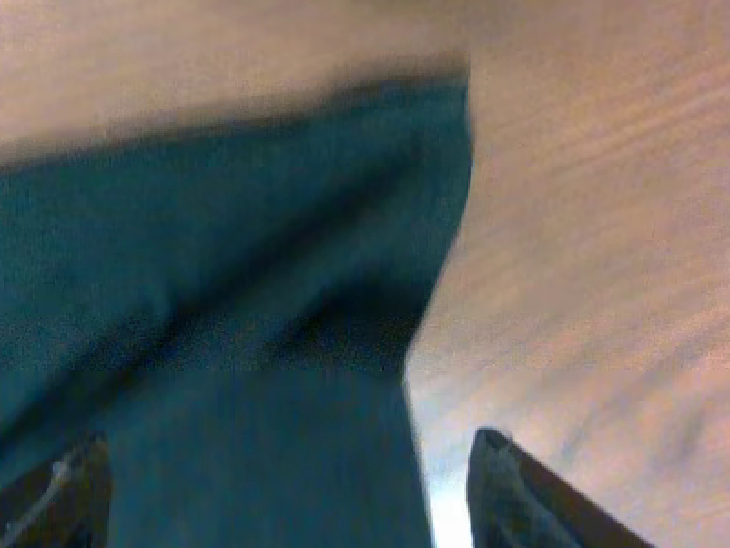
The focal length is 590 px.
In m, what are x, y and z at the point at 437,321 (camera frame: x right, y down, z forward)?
(0.025, 0.017, 0.218)

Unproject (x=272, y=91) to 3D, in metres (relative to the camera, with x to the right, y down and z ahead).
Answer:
(-0.033, -0.064, 0.205)

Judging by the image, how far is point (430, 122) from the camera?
0.207 metres

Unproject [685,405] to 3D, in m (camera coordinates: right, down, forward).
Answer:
(0.111, 0.046, 0.223)

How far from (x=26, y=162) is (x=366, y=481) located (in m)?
0.177

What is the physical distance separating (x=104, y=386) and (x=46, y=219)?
0.069 meters

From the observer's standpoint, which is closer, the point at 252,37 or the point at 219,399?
the point at 252,37

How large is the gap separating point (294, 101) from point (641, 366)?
6.04 inches

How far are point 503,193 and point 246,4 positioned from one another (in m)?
0.111

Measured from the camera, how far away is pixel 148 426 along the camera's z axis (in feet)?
0.735

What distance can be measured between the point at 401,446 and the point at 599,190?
4.52 inches

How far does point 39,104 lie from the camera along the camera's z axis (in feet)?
0.672

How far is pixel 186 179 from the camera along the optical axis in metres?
0.209

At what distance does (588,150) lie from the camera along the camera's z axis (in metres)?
0.209

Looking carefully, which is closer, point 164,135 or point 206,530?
point 164,135

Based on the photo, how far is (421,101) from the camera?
20.6 centimetres

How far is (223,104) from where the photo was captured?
0.205 meters

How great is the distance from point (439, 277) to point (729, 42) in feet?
0.389

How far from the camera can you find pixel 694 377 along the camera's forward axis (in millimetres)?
221

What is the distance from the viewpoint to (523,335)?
219 millimetres

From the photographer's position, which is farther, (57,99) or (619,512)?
(619,512)
